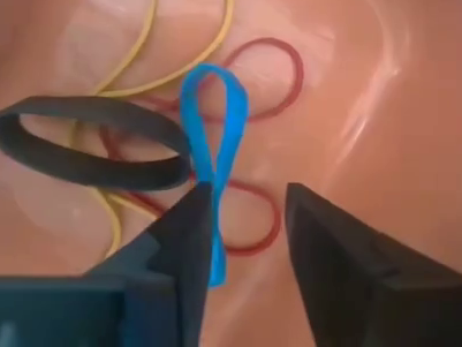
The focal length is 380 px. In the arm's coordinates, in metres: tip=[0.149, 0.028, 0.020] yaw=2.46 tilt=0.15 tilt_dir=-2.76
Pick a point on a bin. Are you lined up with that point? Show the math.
Bin: pixel (425, 69)
Going straight down, the gripper lands at: (238, 167)
Gap right in the image ≈ 0.062 m
Gap up in the image ≈ 0.036 m
Image right, in the arm's axes = (cos(yaw), sin(yaw)) = (cos(2.46), sin(2.46)) = (-0.777, 0.630)
Image up, in the arm's axes = (-sin(yaw), cos(yaw)) = (-0.630, -0.777)
Move = gap right × image right + gap up × image up = 0.062 × (-0.777, 0.630) + 0.036 × (-0.630, -0.777) = (-0.071, 0.011) m
Target = tip + move = (0.149, 0.028) + (-0.071, 0.011) = (0.078, 0.039) m
Distance to move = √((-0.071)² + 0.011²) = 0.072 m
Lined up (within 0.02 m)? 0.072 ≥ 0.02, so no
